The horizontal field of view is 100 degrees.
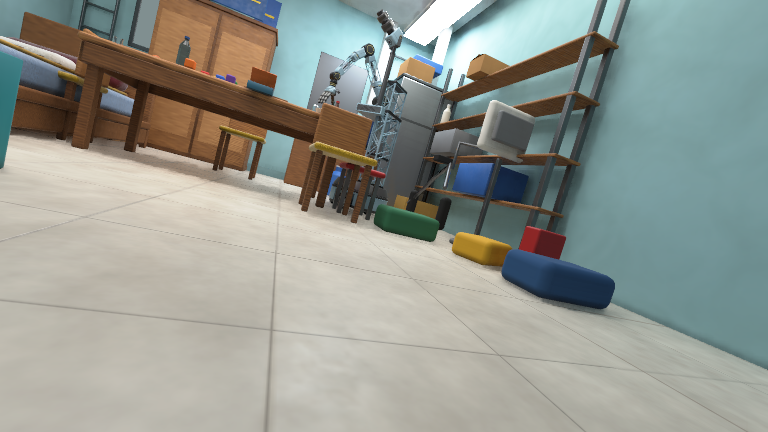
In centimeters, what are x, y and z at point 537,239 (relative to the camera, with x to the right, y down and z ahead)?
(91.0, 13.9, 190.8)

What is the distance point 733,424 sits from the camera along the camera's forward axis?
0.71 m

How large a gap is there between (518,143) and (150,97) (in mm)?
4005

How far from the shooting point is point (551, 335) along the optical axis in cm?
98.5

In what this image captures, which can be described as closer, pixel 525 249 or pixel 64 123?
pixel 525 249

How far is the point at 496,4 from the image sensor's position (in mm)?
4153

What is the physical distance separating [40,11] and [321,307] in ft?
18.21

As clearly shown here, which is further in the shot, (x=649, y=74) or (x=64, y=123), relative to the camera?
(x=64, y=123)

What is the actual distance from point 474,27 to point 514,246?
341.3cm

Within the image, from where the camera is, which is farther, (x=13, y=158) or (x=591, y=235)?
(x=591, y=235)

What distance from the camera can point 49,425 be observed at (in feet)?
0.96

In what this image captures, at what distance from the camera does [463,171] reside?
310.7 centimetres

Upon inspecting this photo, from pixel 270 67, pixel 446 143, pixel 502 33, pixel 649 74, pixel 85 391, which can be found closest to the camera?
pixel 85 391

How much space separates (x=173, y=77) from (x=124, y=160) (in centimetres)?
66.6

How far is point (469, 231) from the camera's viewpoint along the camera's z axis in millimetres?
3538

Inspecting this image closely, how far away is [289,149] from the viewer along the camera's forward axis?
5.31 m

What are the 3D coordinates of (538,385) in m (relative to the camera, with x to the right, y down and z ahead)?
(0.305, 0.335, 0.636)

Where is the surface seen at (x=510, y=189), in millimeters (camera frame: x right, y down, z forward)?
(1098, -230, 2793)

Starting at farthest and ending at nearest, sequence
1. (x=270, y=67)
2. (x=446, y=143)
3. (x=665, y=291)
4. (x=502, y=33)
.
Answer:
(x=270, y=67)
(x=502, y=33)
(x=446, y=143)
(x=665, y=291)

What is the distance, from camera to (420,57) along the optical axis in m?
4.50

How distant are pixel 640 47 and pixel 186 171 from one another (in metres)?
3.48

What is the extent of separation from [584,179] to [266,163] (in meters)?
4.48

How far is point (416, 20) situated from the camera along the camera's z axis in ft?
16.24
